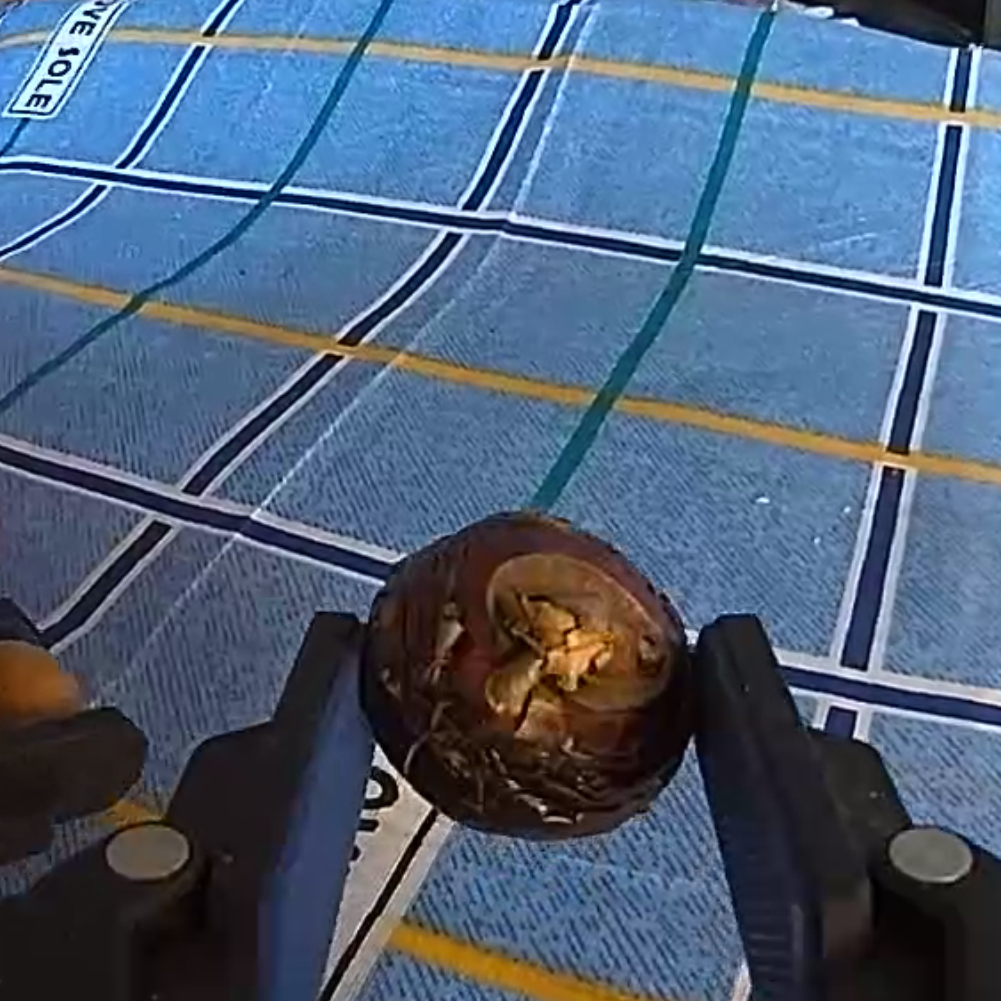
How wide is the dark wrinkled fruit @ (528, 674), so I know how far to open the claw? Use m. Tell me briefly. The real width of the dark wrinkled fruit @ (528, 674) is roughly 0.036 metres.
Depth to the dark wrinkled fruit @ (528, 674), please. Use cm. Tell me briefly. The dark wrinkled fruit @ (528, 674) lies at roughly 10.3 centimetres from the camera.
